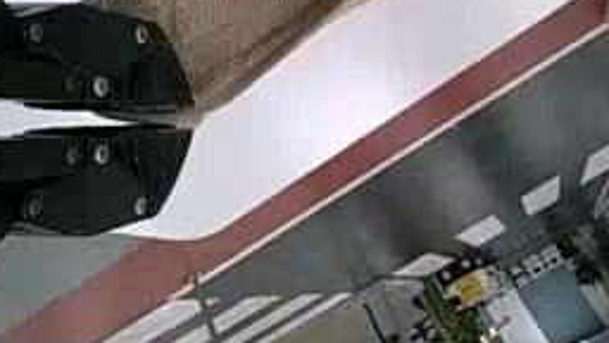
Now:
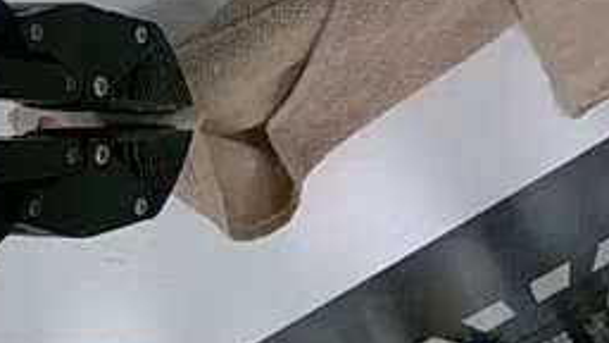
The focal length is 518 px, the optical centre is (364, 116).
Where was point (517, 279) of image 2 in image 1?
[508, 194]
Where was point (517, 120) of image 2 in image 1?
out of view
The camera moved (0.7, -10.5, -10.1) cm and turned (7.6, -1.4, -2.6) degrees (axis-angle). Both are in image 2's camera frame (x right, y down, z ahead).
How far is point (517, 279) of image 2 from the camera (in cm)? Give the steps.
In image 1: (508, 194)
Lens distortion: small
With the camera's turn undone = (508, 194) rotated by (-7.6, 1.4, 2.6) degrees = (521, 274)
Parallax in y = 274 - 279 = -5 px, too small to triangulate
Estimated depth ≈ 569.4 cm
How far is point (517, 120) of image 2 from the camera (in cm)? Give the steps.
In image 1: out of view, so can't triangulate
Estimated depth ≈ 46.6 cm
